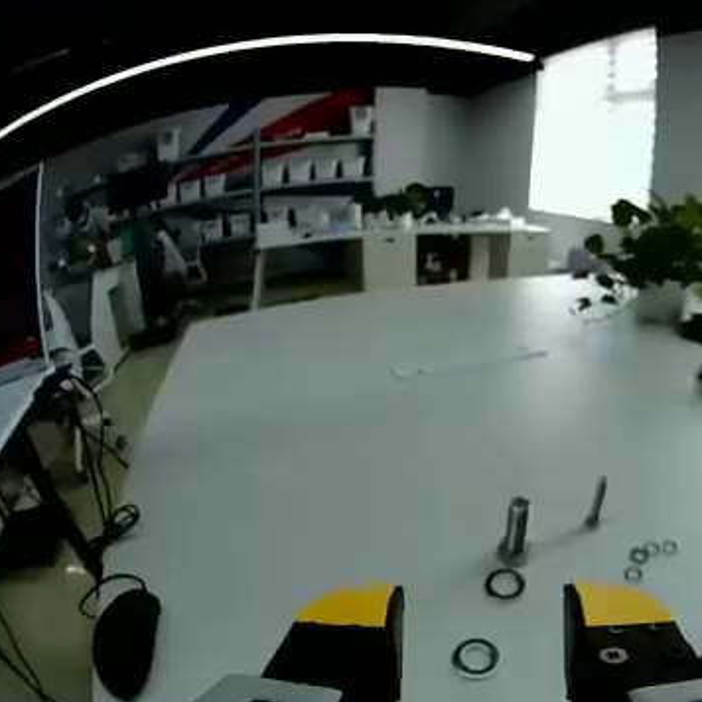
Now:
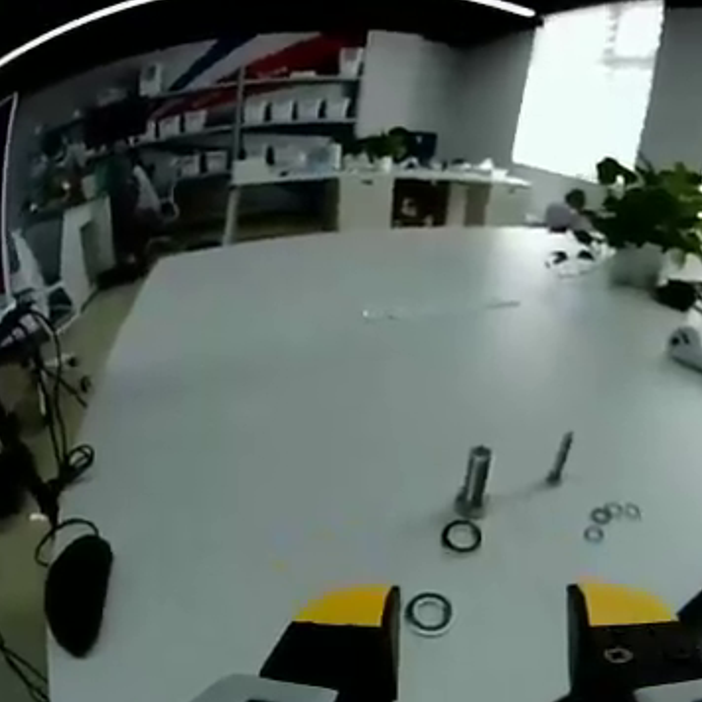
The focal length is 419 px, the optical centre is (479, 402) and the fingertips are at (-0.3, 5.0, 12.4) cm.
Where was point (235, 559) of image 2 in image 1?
[282, 610]
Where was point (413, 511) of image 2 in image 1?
[455, 562]
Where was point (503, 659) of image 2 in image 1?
[548, 698]
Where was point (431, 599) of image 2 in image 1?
[478, 645]
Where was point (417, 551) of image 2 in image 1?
[460, 599]
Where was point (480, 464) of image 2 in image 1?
[519, 514]
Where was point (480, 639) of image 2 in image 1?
[524, 681]
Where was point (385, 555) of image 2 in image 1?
[428, 602]
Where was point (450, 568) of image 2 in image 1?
[494, 615]
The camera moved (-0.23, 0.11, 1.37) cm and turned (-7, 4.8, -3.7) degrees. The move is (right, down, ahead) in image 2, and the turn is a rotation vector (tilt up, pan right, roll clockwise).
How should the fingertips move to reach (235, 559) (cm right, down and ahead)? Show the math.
In image 1: (282, 610)
Lens distortion: too large to triangulate
Depth by eye: about 28.3 cm
Right of the camera: about -20.0 cm
Down from the camera: about 12.8 cm
From the fingertips = (right, down, depth) - fingertips = (-20.0, 12.8, 28.3) - (-0.3, 5.0, 12.4) = (-19.7, 7.8, 15.9) cm
If I closed now, would that point be between the fingertips? no
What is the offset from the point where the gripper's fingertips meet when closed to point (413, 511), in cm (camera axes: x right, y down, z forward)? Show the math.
In image 1: (455, 562)
Lens distortion: small
Corrected for the turn = (455, 562) rotated by (7, -4.8, 3.7) degrees = (413, 504)
Shift in y = 504 - 511 = -7 px, too small to triangulate
Depth by eye: about 35.9 cm
Right of the camera: about -5.9 cm
Down from the camera: about 9.7 cm
From the fingertips = (right, down, depth) - fingertips = (-5.9, 9.7, 35.9) - (-0.3, 5.0, 12.4) = (-5.6, 4.7, 23.5) cm
If I closed now, would that point be between the fingertips? no
